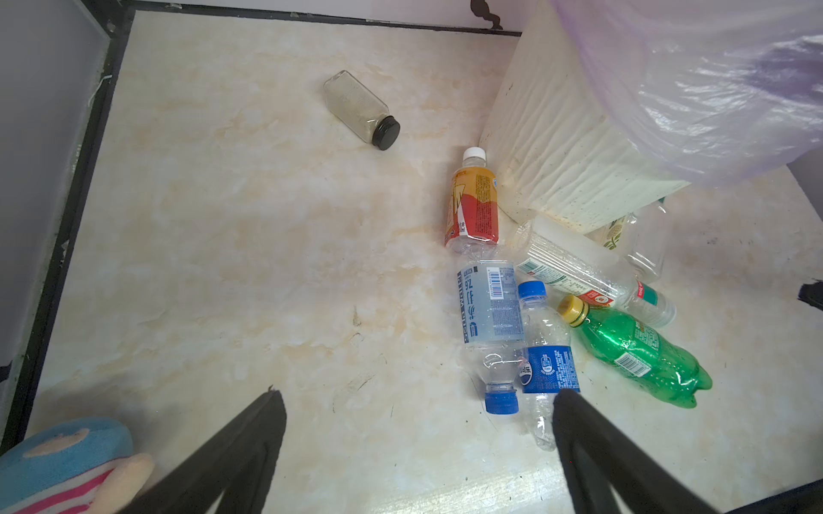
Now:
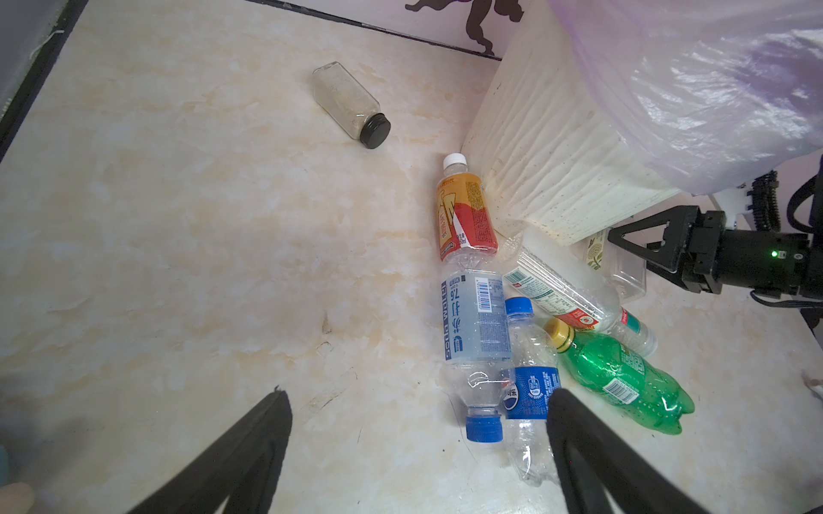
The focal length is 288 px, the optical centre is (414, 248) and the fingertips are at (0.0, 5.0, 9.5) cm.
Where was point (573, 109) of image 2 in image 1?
[584, 113]
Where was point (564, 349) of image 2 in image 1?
[578, 323]
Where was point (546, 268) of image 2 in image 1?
[561, 254]
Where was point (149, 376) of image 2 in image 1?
[219, 370]
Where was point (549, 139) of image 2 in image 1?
[563, 141]
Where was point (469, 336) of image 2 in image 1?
[483, 322]
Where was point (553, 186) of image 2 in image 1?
[571, 182]
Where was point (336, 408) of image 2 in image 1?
[370, 389]
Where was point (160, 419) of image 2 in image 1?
[232, 402]
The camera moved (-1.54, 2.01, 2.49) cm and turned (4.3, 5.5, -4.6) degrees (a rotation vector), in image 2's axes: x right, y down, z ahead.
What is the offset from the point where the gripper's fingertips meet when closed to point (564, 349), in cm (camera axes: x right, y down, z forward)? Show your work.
Match in image 1: (578, 323)
Lens distortion: small
Without the rotation = (578, 323) rotated by (-4.3, -5.5, 4.6) degrees = (539, 354)
Shift in x = 539 - 564 = -25 px
Pixels from centre = 539 - 414 = 125 px
Depth = (focal length * move right - pixels from centre * move ahead) / shift = (288 * (-1.54) - 125 * 2.49) / (-25) = (-443.52 - 311.25) / (-25) = -754.77 / (-25) = 30.2 cm
Right of the camera ~ 15.8 cm
Down from the camera ~ 10.0 cm
From the fingertips = (right, down, depth) - fingertips = (15.8, 10.0, 30.2) - (0.0, 5.0, 9.5) = (15.8, 5.0, 20.7) cm
Is that point where the fingertips would close? no
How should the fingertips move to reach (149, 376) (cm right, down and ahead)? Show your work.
Match in image 1: (219, 370)
Lens distortion: small, but non-square pixels can throw off triangulation
Depth ~ 23.1 cm
Right of the camera ~ -21.4 cm
Down from the camera ~ 9.7 cm
From the fingertips = (right, down, depth) - fingertips = (-21.4, 9.7, 23.1) - (0.0, 5.0, 9.5) = (-21.4, 4.7, 13.6) cm
Is that point where the fingertips would close? no
